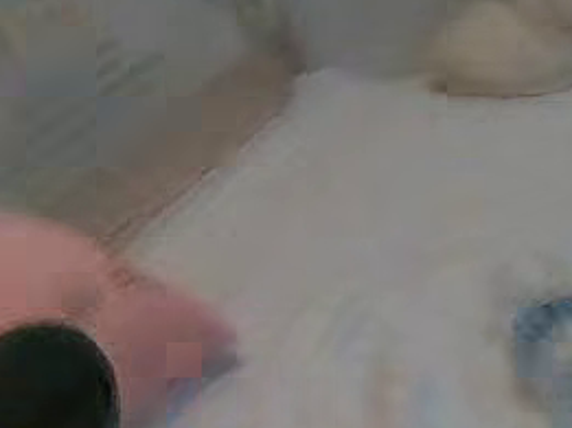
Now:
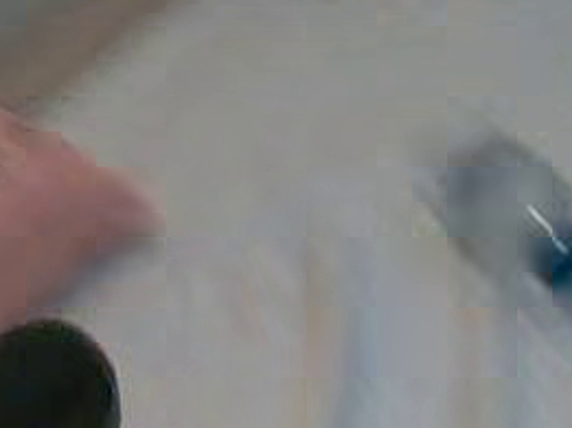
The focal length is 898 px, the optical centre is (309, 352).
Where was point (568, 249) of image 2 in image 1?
out of view
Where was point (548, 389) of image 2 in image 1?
out of view
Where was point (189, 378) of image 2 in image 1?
out of view
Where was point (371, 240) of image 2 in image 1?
[438, 374]
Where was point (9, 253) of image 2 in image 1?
hidden
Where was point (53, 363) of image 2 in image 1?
on the gripper
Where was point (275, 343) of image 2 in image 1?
out of view
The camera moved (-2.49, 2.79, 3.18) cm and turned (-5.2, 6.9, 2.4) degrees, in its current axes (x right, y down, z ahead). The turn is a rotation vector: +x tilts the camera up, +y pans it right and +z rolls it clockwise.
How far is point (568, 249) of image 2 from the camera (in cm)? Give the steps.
In image 1: out of view, so can't triangulate
Estimated depth ≈ 43.4 cm
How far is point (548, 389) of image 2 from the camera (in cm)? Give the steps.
In image 1: out of view, so can't triangulate
Estimated depth ≈ 40.5 cm
